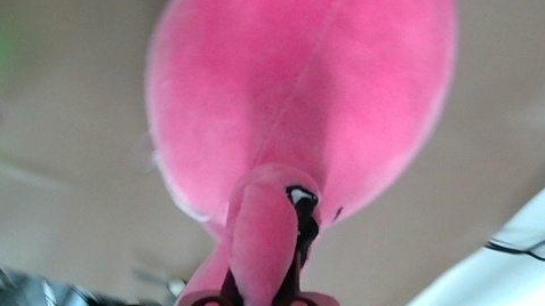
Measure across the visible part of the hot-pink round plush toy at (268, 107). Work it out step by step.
Physical size ~ 12.1 cm
Endpoints: (156, 33), (387, 186)
Apparent size = sqrt((387 - 156)**2 + (186 - 33)**2) = 277 px
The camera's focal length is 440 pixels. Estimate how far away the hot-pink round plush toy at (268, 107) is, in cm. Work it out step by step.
Depth = focal length * physical size / apparent size = 440 * 12.1 / 277 = 19.2 cm
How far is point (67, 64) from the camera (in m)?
0.684
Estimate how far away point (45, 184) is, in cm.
92.5
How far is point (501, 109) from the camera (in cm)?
61.8
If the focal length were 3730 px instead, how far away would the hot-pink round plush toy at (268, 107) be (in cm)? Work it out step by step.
Depth = focal length * physical size / apparent size = 3730 * 12.1 / 277 = 162.9 cm
